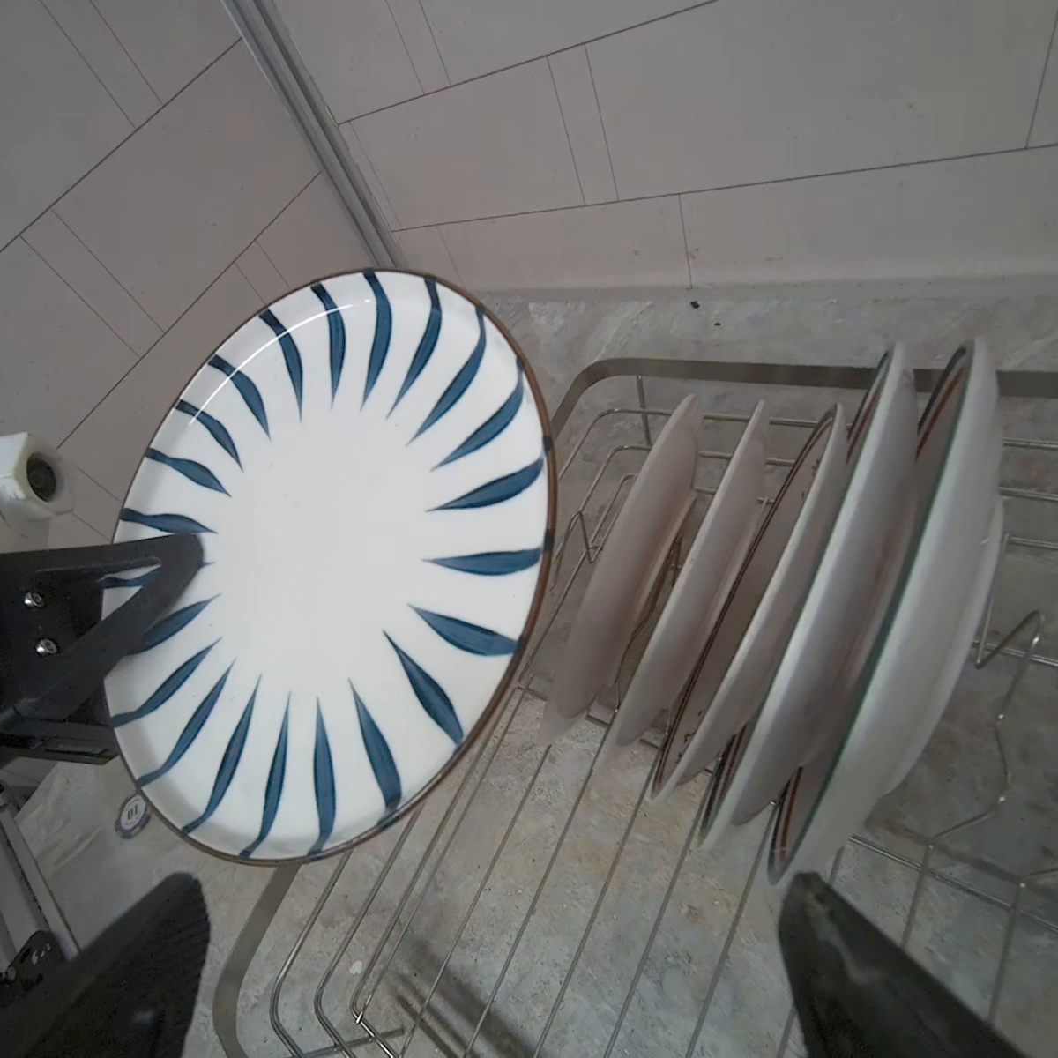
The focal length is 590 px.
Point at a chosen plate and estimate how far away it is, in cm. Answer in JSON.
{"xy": [346, 453], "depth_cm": 23.0}
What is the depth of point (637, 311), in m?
0.577
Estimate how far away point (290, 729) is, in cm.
21.1
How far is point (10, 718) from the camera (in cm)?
22.0
